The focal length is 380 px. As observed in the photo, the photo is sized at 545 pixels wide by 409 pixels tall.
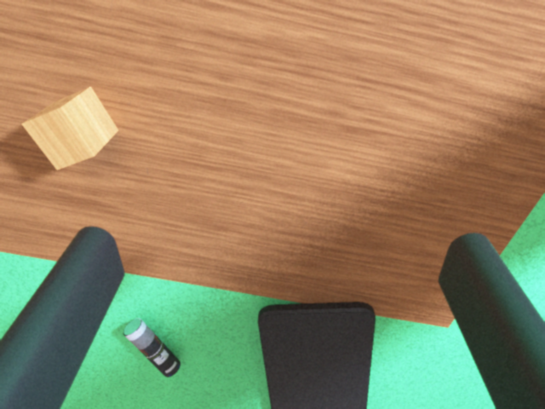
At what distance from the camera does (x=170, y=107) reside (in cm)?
18.0

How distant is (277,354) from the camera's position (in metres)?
0.267

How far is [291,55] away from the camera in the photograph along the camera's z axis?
16.5 centimetres

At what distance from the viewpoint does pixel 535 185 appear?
7.73 inches

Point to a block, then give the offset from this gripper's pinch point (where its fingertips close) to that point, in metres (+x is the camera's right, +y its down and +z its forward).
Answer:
(71, 129), offset (-0.084, -0.044, 0.064)

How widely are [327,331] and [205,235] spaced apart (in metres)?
0.104

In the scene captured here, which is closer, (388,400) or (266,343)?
(266,343)

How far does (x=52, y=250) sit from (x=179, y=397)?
0.166 metres

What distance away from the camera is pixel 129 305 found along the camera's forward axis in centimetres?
25.6

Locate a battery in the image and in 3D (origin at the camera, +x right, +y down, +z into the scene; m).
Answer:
(152, 347), at (-0.082, 0.097, 0.261)

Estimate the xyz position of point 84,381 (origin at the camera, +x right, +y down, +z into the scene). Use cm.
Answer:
(-15.0, 14.1, 30.8)

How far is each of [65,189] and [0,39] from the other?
0.076 m

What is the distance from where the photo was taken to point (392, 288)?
240 millimetres

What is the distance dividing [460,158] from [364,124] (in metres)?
0.052

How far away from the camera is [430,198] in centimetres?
20.3

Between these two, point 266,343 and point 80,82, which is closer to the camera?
point 80,82

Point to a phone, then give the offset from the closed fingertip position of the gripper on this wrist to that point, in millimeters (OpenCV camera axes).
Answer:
[318,354], offset (30, 90, 172)

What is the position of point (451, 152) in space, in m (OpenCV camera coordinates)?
(0.088, -0.025, 0.188)

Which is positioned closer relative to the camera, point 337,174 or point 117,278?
point 117,278

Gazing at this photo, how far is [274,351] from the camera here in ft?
0.870
